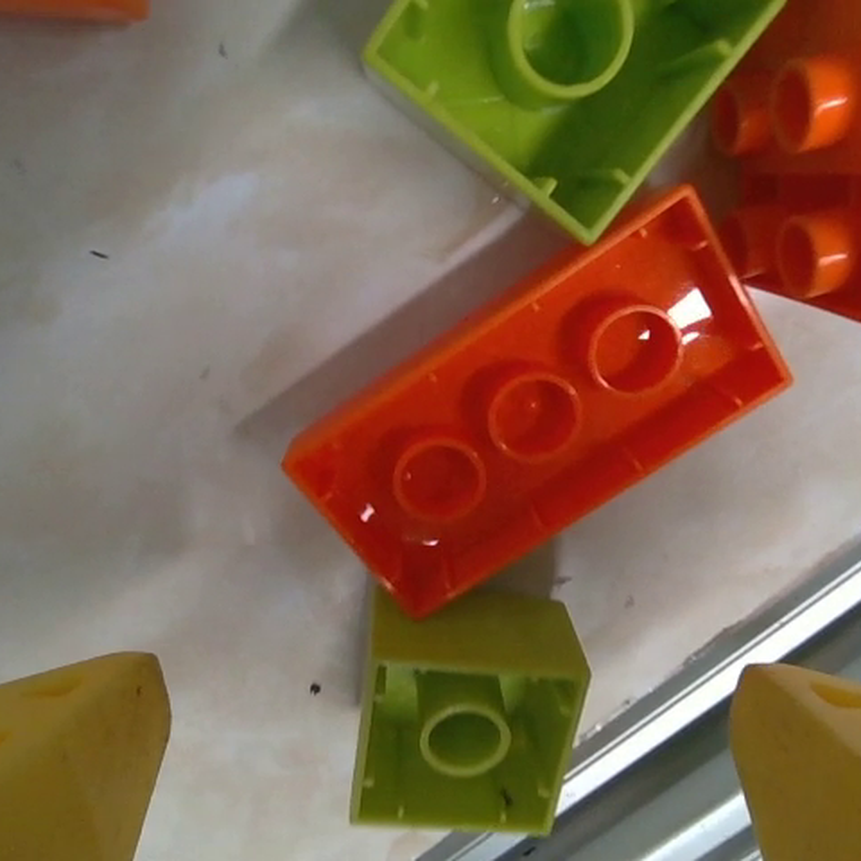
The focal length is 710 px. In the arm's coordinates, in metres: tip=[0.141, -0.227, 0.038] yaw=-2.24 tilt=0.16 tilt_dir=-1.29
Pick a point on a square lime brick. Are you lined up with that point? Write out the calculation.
Square lime brick: pixel (567, 97)
Spot straight below the gripper: (447, 665)
Error right in the picture ≈ 0.013 m
Error up in the picture ≈ 0.073 m
Picture right, in the arm's axes = (cos(yaw), sin(yaw)) = (cos(-2.24), sin(-2.24)) = (-0.620, -0.784)
Picture up, in the arm's axes = (-sin(yaw), cos(yaw)) = (0.784, -0.620)
Move = error right × picture right + error up × picture up = 0.013 × (-0.620, -0.784) + 0.073 × (0.784, -0.620) = (0.049, -0.055) m
Goal = tip + move = (0.141, -0.227) + (0.049, -0.055) = (0.190, -0.282) m
Length of the move = √(0.049² + (-0.055)²) = 0.074 m
Lined up (within 0.02 m)? 0.074 ≥ 0.02, so no
